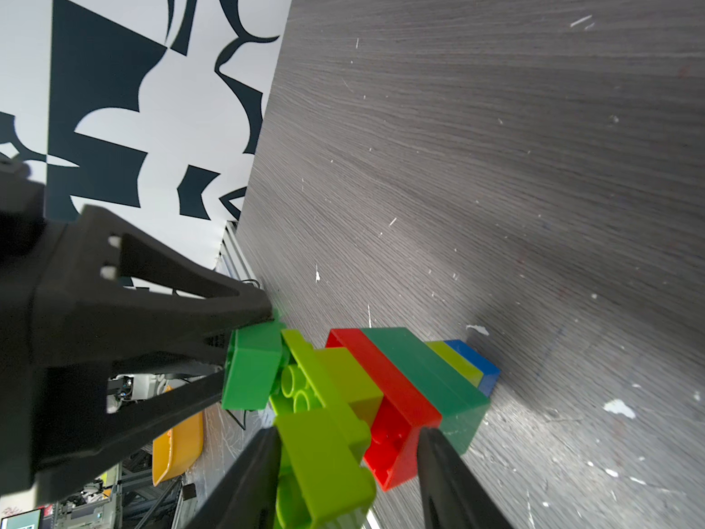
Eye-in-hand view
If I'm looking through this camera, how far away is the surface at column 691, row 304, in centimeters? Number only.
12.6
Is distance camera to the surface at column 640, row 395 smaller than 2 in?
No.
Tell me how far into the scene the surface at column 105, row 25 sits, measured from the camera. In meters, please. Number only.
0.472
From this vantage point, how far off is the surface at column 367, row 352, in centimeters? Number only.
15.5
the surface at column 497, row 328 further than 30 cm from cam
No.
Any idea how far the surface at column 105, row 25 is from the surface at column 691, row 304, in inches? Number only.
28.3
